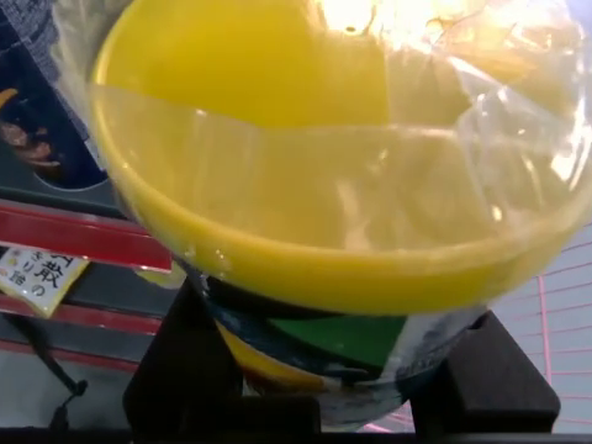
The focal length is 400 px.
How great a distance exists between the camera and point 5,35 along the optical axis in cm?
16.0

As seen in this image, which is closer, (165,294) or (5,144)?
(5,144)

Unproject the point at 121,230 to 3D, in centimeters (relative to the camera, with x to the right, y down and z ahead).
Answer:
(-12.1, 0.6, 27.9)

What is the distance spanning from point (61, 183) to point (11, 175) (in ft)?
0.152

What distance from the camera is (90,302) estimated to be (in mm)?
650

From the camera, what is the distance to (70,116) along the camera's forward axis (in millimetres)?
218

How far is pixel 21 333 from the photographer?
3.278 ft

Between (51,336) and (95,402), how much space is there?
200mm

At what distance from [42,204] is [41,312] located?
1.465 feet

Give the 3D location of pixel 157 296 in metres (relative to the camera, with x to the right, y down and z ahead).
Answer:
(-0.229, 0.123, 0.665)

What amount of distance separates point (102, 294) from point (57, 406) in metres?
0.531

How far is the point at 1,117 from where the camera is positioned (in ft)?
0.653

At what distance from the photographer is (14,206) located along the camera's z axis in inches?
10.56

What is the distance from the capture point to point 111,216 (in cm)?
27.4

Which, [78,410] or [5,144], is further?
[78,410]

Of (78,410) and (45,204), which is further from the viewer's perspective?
(78,410)

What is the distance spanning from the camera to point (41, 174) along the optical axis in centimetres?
25.7
